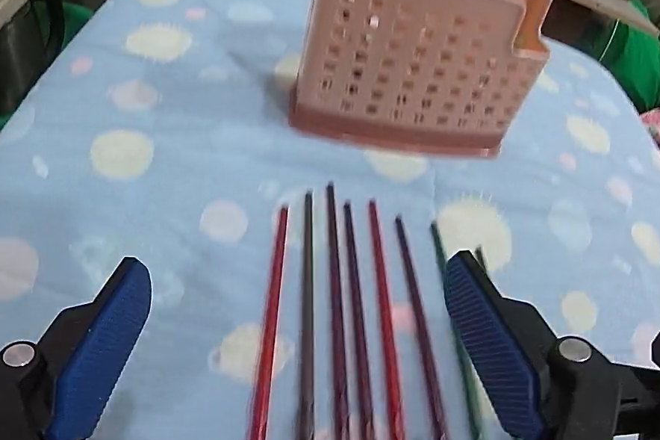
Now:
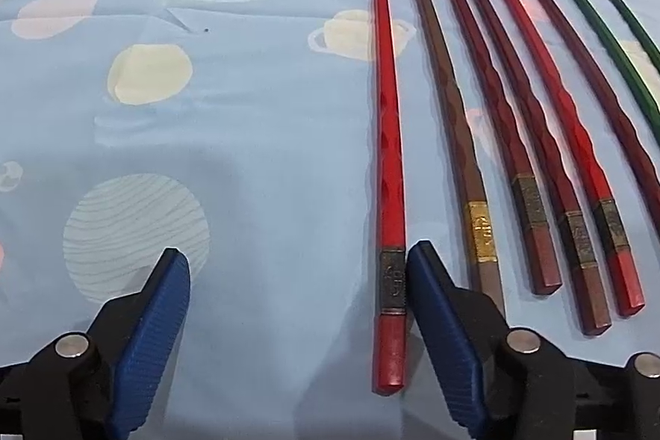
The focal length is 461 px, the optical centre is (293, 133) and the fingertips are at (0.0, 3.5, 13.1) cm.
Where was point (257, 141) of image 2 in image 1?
out of view
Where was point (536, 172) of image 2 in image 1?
out of view
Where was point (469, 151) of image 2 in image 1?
out of view
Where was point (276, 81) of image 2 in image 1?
[180, 395]
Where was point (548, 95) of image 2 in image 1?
[386, 419]
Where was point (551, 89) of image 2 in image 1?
[390, 412]
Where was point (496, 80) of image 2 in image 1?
[346, 406]
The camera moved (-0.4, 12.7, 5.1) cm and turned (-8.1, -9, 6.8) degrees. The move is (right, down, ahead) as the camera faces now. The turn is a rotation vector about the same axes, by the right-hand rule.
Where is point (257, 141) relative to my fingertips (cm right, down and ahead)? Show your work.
Same point in image 1: out of view, so can't triangulate
Estimated depth ≈ 15.5 cm
Right of the camera = (x - centre x) · depth / focal length = (257 - 293) · 15.5 / 461 = -1.2 cm
Down from the camera = (y - centre y) · depth / focal length = (141 - 133) · 15.5 / 461 = 0.3 cm
Offset = (right, down, depth) - fingertips = (-1.2, 0.3, 15.5) - (0.0, 3.5, 13.1) = (-1.2, -3.2, 2.4) cm
Would the fingertips close on that exact spot? no
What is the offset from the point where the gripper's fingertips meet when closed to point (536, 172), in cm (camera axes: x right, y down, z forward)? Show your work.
Same point in image 1: out of view, so can't triangulate
Estimated depth ≈ 14.3 cm
Right of the camera ≈ 8.4 cm
Down from the camera ≈ 1.4 cm
Offset = (right, down, depth) - fingertips = (8.4, 1.4, 14.3) - (0.0, 3.5, 13.1) = (8.4, -2.1, 1.2) cm
Would the fingertips close on that exact spot? no
